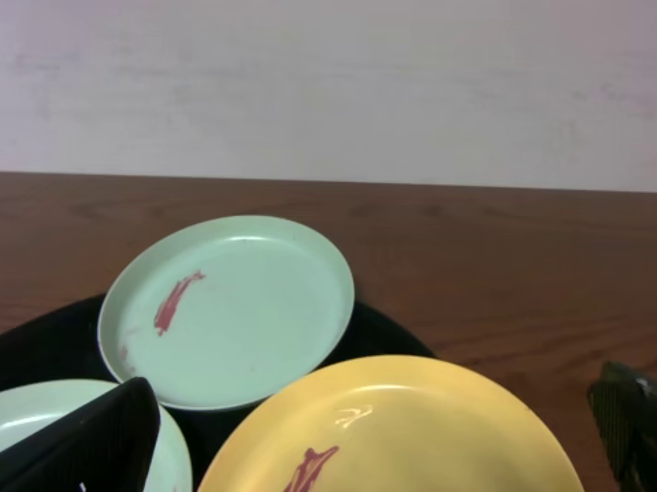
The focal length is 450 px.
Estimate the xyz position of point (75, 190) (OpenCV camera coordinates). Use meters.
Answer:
(-0.320, -0.071, 0.588)

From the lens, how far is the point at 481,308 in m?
0.384

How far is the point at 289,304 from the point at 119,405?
0.260 metres

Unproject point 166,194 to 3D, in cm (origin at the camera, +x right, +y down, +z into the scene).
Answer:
(-20.4, -6.5, 58.0)

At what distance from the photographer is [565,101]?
548 millimetres

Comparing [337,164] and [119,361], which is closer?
[119,361]

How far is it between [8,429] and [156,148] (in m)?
0.419

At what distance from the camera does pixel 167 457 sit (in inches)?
9.55

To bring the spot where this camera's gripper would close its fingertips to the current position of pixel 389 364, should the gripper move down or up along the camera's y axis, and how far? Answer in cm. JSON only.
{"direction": "down", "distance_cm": 3.8}

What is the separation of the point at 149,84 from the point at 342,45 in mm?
243

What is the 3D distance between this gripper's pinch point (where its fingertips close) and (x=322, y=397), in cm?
17.6

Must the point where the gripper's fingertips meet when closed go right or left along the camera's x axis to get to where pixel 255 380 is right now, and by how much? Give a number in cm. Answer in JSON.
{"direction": "left", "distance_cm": 5.4}

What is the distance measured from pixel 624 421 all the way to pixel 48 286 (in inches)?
17.59

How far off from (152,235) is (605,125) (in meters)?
0.580

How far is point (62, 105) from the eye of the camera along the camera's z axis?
583 millimetres

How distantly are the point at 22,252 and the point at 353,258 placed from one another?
326mm

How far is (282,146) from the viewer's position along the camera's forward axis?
601 mm

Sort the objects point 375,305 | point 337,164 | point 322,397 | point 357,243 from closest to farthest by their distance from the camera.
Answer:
point 322,397, point 375,305, point 357,243, point 337,164

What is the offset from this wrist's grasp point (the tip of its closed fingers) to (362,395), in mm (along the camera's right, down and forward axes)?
(13, 55, 170)

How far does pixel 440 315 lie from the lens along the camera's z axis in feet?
1.235

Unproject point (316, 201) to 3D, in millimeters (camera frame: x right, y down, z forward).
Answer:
(-13, -56, 568)

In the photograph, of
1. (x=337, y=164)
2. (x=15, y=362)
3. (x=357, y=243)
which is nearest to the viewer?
(x=15, y=362)

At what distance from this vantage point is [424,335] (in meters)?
0.354

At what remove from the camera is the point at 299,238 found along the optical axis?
38.1 centimetres

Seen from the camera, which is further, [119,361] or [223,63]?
[223,63]

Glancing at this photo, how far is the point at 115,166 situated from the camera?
627 millimetres

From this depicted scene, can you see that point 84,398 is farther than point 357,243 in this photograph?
No
